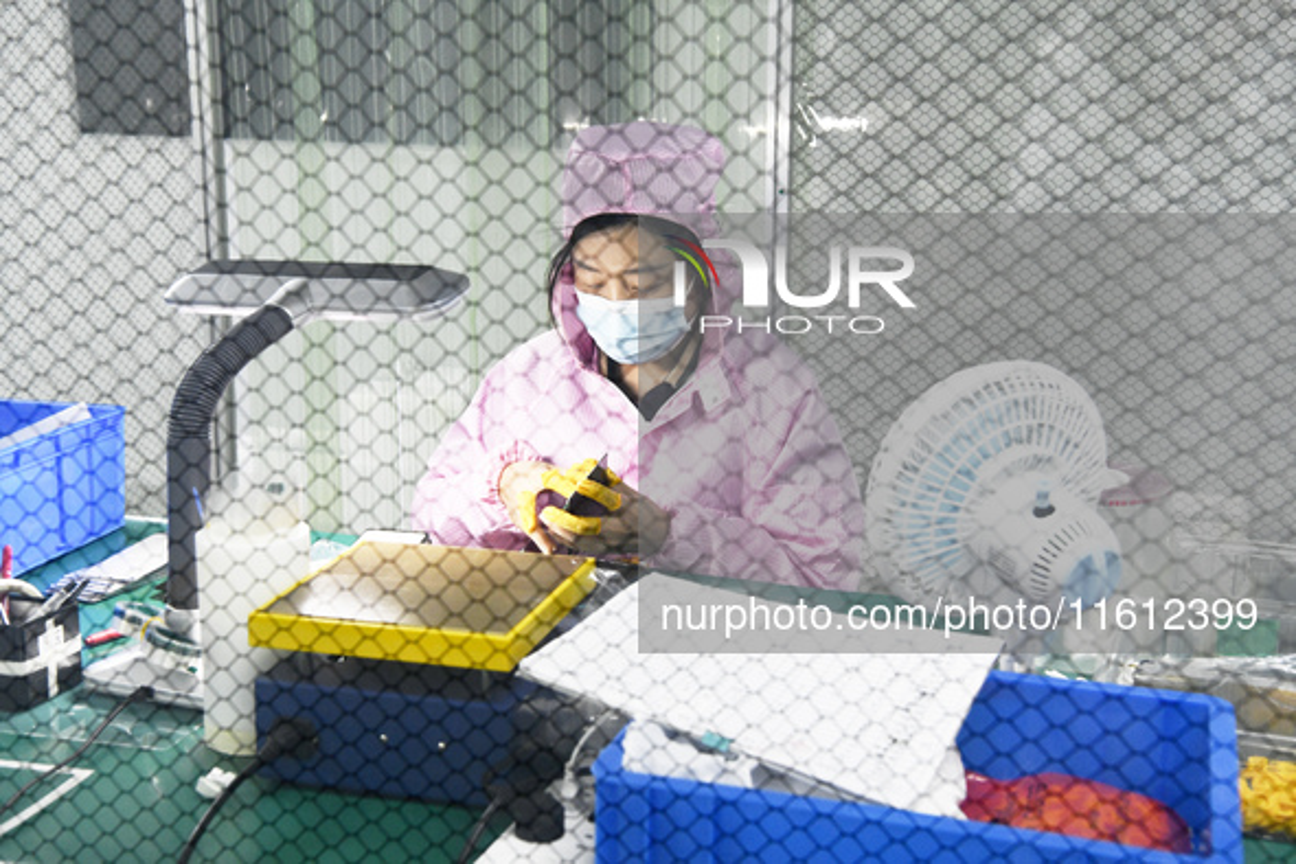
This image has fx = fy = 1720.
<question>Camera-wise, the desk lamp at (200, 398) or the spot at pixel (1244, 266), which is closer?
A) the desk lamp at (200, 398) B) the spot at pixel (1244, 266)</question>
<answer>A)</answer>
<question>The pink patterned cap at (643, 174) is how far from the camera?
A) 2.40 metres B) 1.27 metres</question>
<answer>A)</answer>
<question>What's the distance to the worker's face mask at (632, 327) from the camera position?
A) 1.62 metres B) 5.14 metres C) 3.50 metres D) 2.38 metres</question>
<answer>D)</answer>
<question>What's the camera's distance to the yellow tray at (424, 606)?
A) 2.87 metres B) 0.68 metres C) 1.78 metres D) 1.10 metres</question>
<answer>C)</answer>
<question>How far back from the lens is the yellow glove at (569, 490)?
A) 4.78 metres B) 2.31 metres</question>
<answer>B)</answer>
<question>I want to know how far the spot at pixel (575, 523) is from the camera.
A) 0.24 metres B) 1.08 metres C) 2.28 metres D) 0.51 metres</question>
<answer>C)</answer>
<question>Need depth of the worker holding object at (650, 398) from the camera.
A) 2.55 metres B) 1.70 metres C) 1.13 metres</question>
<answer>A)</answer>
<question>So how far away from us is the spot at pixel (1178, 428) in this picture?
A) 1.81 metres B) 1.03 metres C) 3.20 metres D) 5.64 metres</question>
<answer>C)</answer>
